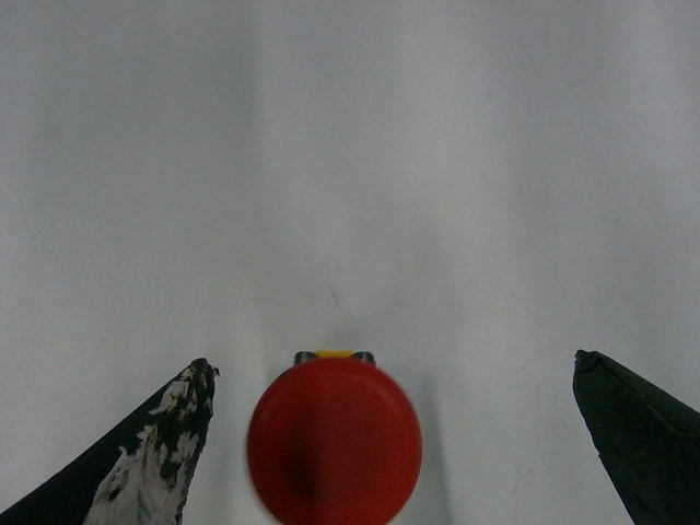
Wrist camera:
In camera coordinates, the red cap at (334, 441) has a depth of 9.9 cm.
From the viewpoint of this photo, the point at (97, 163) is 19.0 cm away.
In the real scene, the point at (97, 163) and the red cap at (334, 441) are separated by 16.5 cm, point to point.
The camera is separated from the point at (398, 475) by 10.0 cm.
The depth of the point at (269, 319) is 17.3 cm.
